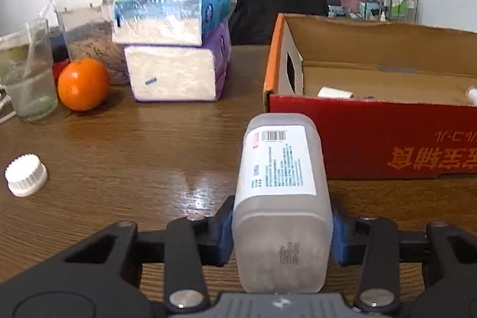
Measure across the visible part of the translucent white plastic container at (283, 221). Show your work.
Physical span ≈ 3.6 cm
Edges: (234, 203), (330, 203)
Span in pixels = 330 - 234 = 96 px
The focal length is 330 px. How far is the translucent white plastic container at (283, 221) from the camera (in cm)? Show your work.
Depth = focal length · physical span / span in pixels = 330 · 3.6 / 96 = 12.4 cm
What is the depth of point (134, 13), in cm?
29.5
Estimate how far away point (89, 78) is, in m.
0.317
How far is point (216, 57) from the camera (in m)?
0.342
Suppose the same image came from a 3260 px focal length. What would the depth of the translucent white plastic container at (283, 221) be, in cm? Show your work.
Depth = focal length · physical span / span in pixels = 3260 · 3.6 / 96 = 122.2 cm
